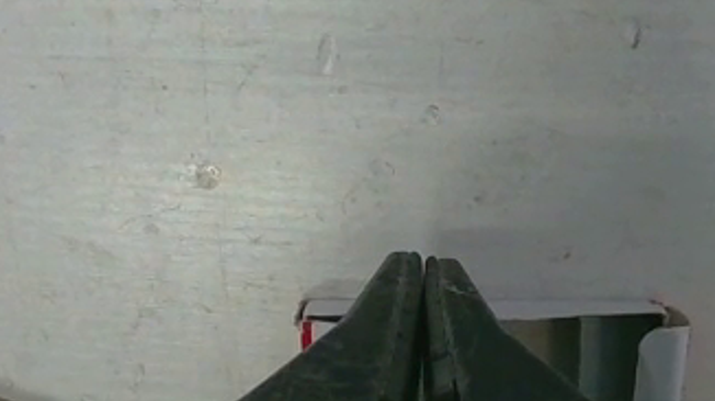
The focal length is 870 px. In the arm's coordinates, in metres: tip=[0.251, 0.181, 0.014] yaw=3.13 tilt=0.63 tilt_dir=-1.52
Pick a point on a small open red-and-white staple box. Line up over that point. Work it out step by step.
Small open red-and-white staple box: pixel (619, 340)
Spot straight below the gripper: (425, 250)
Error right in the image ~ 0.035 m
Error up in the image ~ -0.015 m
Image right, in the arm's axes = (cos(yaw), sin(yaw)) = (cos(3.13), sin(3.13)) = (-1.000, 0.012)
Image up, in the arm's axes = (-sin(yaw), cos(yaw)) = (-0.012, -1.000)
Move = error right * image right + error up * image up = 0.035 * (-1.000, 0.012) + (-0.015) * (-0.012, -1.000) = (-0.035, 0.015) m
Target = tip + move = (0.251, 0.181) + (-0.035, 0.015) = (0.216, 0.196) m
Distance to move = sqrt((-0.035)**2 + 0.015**2) = 0.038 m
Lined up before the move (within 0.02 m)? 0.038 >= 0.02, so no
